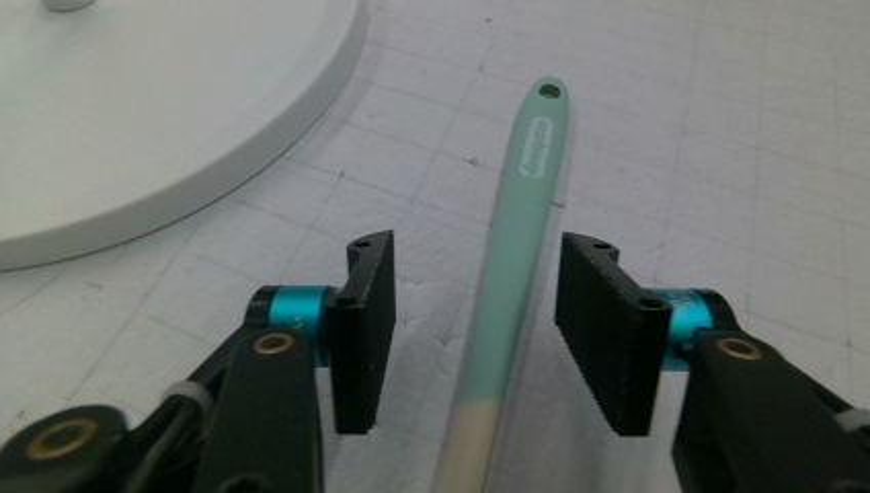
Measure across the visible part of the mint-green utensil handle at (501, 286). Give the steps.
True span ≈ 1.4 cm
Endpoints: (479, 281), (533, 293)
Apparent span = √((533 − 479)² + (293 − 281)²) = 55 px
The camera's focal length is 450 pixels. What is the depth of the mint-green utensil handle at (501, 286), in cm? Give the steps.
Distance from the camera = focal length × true span / apparent span = 450 × 1.4 / 55 = 11.5 cm
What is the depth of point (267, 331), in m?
0.07
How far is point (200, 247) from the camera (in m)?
0.12
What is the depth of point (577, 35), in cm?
16.8
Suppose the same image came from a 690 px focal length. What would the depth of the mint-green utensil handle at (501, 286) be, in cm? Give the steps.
Distance from the camera = focal length × true span / apparent span = 690 × 1.4 / 55 = 17.6 cm
